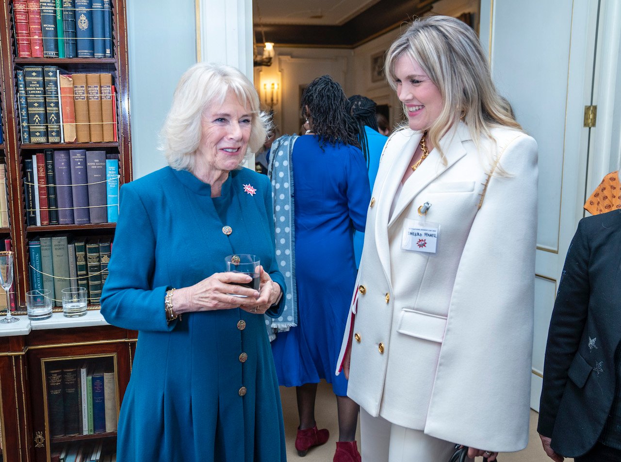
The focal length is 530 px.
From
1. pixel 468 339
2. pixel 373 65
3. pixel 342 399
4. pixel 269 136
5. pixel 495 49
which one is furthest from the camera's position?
pixel 373 65

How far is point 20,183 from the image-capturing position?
233 cm

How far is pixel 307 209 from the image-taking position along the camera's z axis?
2.73m

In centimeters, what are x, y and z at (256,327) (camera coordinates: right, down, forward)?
(-15, 27, 150)

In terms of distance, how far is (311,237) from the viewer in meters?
2.72

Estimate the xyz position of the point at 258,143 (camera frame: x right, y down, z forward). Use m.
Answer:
(-0.16, -0.26, 1.60)

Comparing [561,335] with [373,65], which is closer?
[561,335]

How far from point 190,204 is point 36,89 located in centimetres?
135

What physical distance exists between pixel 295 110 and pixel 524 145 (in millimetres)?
8618

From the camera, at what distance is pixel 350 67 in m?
9.36

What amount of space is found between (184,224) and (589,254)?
3.33ft

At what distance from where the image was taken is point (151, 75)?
8.00ft

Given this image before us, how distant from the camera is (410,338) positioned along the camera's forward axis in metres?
1.35

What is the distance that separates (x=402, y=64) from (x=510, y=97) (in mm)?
2400

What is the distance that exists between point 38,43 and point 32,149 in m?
0.46

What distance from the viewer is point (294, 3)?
766 centimetres

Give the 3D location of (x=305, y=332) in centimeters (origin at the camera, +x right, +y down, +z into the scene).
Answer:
(-3, 54, 283)

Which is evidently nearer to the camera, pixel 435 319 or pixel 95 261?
pixel 435 319

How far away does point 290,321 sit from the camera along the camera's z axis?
2770 millimetres

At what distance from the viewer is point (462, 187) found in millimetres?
1285

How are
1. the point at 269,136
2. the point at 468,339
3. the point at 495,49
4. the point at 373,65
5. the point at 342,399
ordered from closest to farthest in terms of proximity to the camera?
the point at 468,339 < the point at 269,136 < the point at 342,399 < the point at 495,49 < the point at 373,65

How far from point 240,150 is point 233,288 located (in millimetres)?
414
